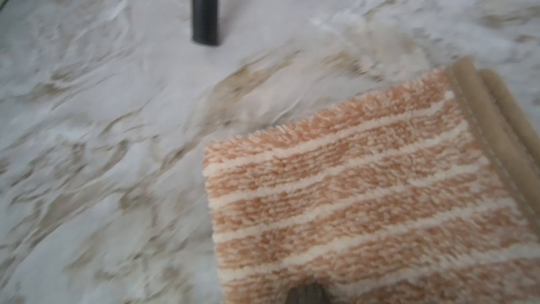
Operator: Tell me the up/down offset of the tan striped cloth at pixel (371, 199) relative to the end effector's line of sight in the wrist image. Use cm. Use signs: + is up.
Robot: +2.5
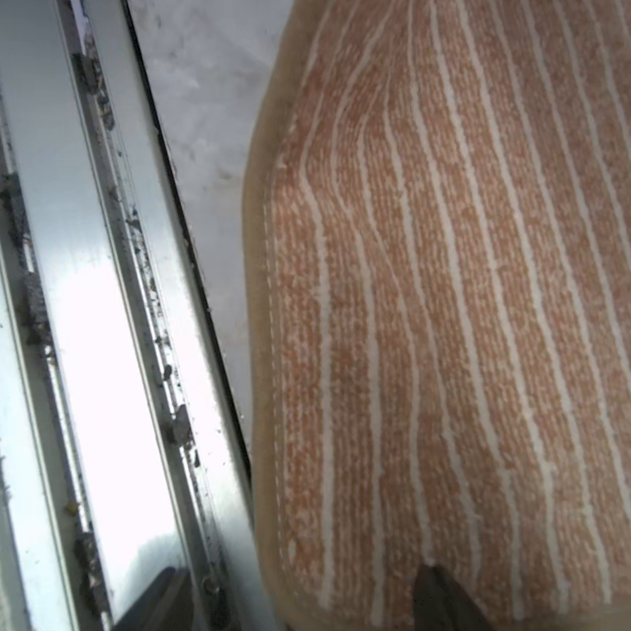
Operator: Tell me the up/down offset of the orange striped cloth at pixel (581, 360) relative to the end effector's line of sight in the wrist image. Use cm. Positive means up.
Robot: +3.0
